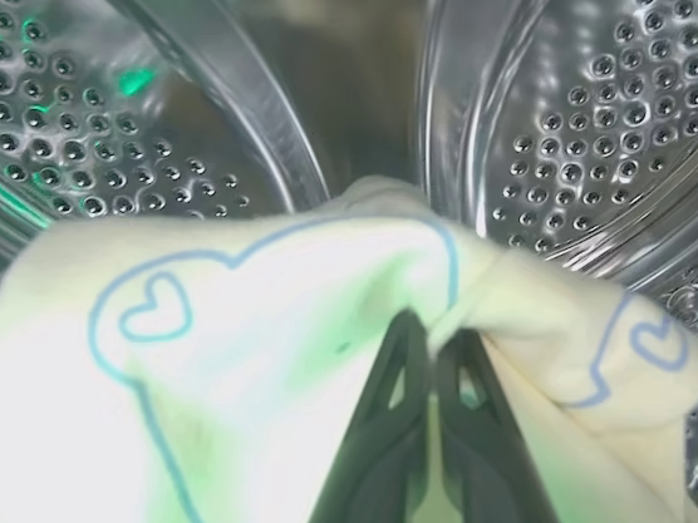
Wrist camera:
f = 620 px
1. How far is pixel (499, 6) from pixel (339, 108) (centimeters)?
9 cm
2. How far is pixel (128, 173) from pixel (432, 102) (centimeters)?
15 cm
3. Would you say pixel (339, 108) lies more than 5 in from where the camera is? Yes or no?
yes
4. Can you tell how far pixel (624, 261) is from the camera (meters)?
0.30 m
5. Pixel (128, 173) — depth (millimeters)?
313 mm
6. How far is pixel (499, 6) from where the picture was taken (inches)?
10 in
